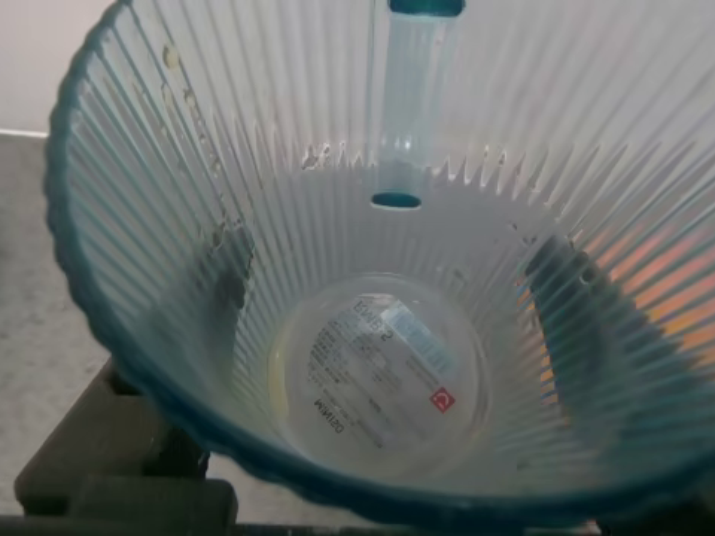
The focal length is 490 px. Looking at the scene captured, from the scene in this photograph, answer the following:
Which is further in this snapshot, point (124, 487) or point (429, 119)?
point (429, 119)

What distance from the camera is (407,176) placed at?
14.2cm

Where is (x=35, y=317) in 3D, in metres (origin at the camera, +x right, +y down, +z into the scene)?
(-0.183, 0.028, 0.268)

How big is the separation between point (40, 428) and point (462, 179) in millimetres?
238

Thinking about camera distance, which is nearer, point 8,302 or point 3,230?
point 8,302

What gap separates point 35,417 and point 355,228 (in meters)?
0.208

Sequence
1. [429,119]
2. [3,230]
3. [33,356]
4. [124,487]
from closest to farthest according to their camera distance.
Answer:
[124,487] < [429,119] < [33,356] < [3,230]

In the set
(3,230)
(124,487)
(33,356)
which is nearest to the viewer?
(124,487)

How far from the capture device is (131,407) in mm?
77

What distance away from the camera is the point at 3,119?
1.098 ft

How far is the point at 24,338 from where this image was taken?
26.1cm

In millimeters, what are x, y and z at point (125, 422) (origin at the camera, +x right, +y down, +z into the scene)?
(-36, 24, 74)

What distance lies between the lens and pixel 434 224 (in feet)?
0.476

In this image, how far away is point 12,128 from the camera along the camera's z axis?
340mm

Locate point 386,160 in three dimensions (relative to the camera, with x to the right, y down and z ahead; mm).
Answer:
(8, -31, 140)

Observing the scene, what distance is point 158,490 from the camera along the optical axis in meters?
0.063

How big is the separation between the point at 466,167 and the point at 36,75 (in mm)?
310

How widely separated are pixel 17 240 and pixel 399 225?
0.269m

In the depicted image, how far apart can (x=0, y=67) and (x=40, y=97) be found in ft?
0.087

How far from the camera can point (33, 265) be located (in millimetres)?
286

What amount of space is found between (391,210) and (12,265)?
259 mm

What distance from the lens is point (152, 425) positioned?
0.075 metres
